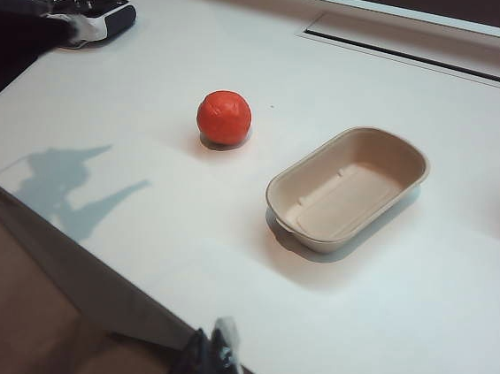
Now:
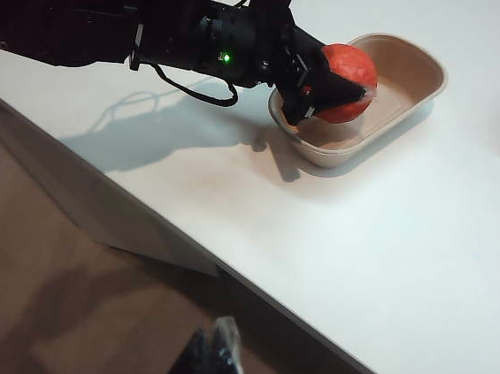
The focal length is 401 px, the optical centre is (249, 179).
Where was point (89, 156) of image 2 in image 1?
[98, 249]
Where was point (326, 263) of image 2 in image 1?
[329, 352]
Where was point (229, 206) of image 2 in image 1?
[232, 295]
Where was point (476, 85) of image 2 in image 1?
[459, 169]
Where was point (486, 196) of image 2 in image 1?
[479, 277]
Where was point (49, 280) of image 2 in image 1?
[48, 371]
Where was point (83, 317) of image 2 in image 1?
out of view
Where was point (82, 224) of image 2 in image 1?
[85, 310]
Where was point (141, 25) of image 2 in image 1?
moved
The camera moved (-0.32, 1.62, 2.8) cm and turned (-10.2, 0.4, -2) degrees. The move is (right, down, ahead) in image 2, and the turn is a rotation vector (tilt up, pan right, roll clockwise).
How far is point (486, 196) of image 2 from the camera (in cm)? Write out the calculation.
Match in image 1: (479, 277)
Lens distortion: small
Without the rotation = (479, 277) rotated by (10.2, -0.4, 2) degrees = (467, 211)
Parallax in x = 467 - 486 = -19 px
Pixels from centre = 467 - 249 = 218 px
Depth = (focal length * move right - pixels from centre * move ahead) / parallax = (401 * (-0.32) - 218 * 2.8) / (-19) = (-128.32 - 610.4) / (-19) = -738.72 / (-19) = 38.9 cm
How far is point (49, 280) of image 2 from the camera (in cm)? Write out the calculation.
Match in image 1: (48, 371)
Lens distortion: small
Without the rotation = (48, 371) rotated by (10.2, -0.4, 2) degrees = (52, 283)
Parallax in x = 52 - 49 = 3 px, too small to triangulate
Depth by eye ~ 116.8 cm
